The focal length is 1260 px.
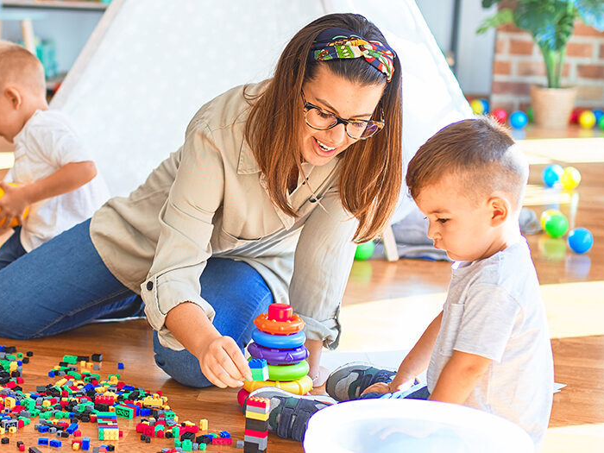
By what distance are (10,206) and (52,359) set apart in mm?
486

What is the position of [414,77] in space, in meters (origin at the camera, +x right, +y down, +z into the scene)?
(0.23, -0.31, 2.62)

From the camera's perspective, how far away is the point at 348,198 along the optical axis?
5.89 ft

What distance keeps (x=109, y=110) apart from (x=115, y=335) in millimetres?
838

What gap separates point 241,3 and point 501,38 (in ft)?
9.42

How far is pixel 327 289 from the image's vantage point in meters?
1.89

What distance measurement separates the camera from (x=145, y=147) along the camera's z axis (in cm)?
289

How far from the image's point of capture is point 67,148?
2461mm

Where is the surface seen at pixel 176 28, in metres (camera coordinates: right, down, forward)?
(-0.29, -0.46, 2.92)

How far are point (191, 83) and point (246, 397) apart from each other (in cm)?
119

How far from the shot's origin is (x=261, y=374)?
1705mm

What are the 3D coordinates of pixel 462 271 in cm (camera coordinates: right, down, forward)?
(20, 6, 159)

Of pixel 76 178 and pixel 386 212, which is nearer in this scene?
pixel 386 212

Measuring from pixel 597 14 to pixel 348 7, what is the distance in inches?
103

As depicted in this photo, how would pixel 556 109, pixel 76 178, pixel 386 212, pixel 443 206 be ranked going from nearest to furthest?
1. pixel 443 206
2. pixel 386 212
3. pixel 76 178
4. pixel 556 109

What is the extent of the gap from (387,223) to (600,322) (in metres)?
0.68

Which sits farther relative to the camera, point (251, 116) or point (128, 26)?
point (128, 26)

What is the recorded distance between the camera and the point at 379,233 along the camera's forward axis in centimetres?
186

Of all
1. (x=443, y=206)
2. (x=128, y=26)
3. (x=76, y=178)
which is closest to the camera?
(x=443, y=206)

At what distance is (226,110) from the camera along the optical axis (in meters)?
1.79

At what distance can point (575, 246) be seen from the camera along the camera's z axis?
3019 mm

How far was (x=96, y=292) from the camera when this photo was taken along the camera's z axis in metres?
2.10
